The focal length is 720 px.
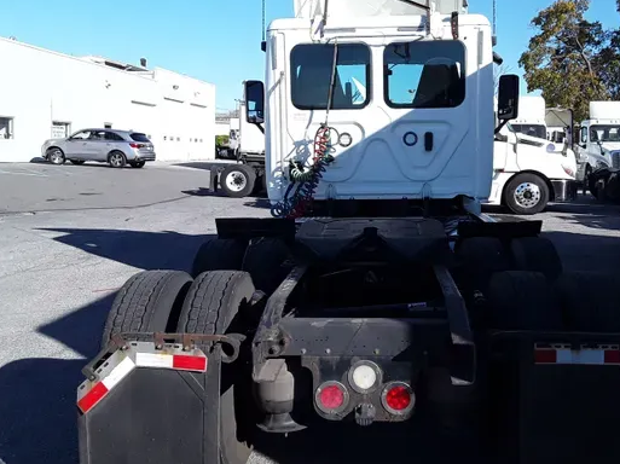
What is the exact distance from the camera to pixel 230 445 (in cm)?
340

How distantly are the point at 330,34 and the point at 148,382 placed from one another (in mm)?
4325

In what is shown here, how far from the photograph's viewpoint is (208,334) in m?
3.44

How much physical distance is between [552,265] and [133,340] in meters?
3.36

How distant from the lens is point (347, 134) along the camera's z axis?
262 inches

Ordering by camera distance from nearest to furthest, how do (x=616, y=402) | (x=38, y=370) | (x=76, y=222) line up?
(x=616, y=402) < (x=38, y=370) < (x=76, y=222)

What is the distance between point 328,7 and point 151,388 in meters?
4.63

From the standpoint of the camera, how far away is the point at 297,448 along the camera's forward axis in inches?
164

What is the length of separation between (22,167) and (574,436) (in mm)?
29865

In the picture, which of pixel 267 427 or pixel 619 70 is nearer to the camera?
pixel 267 427

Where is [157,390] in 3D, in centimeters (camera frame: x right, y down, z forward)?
(-64, 67, 310)

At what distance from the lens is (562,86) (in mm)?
32009

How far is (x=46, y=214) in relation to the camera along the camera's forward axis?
15.8 meters

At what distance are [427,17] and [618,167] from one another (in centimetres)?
1457

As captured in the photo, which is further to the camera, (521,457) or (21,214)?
(21,214)

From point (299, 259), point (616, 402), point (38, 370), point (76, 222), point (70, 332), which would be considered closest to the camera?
point (616, 402)

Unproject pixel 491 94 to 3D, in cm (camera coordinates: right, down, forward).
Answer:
(164, -124, 643)

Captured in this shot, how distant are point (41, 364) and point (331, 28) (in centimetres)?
377

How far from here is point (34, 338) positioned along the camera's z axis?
21.2ft

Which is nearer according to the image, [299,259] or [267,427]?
[267,427]

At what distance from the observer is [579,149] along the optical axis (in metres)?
22.9

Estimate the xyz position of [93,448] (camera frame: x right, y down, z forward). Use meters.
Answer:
(-0.93, 0.94, 3.18)

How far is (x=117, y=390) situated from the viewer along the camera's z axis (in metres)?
3.13
